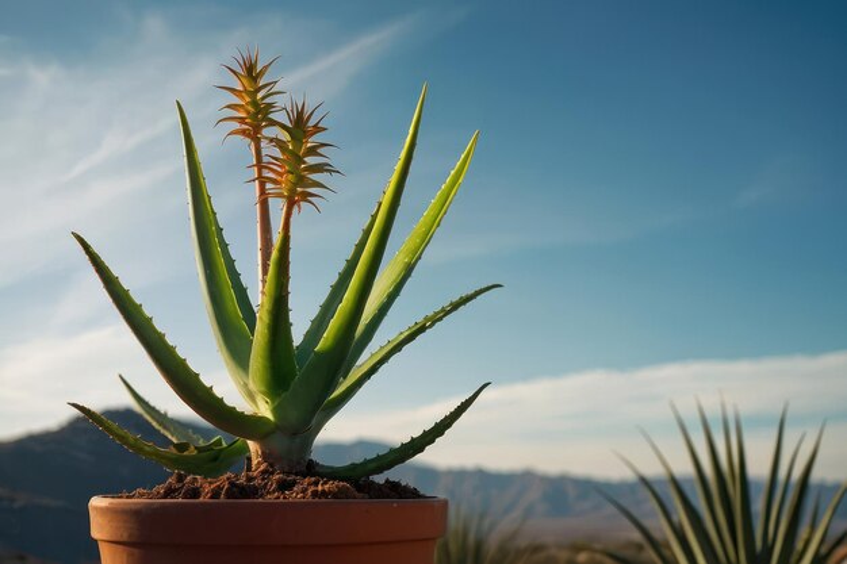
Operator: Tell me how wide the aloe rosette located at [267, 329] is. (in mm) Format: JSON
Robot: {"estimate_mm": 367}
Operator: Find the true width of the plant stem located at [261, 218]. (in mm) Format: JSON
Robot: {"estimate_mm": 12}
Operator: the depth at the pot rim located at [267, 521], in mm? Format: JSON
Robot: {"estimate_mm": 1104}
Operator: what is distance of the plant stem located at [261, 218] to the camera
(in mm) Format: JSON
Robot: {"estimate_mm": 1264}
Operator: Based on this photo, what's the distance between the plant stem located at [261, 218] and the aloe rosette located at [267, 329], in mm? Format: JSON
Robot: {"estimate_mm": 136}
